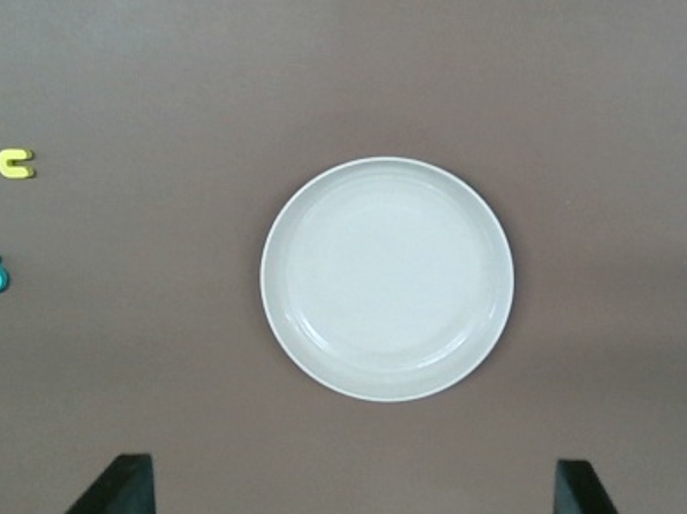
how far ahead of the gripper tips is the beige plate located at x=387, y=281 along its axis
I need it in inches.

15.4 in.

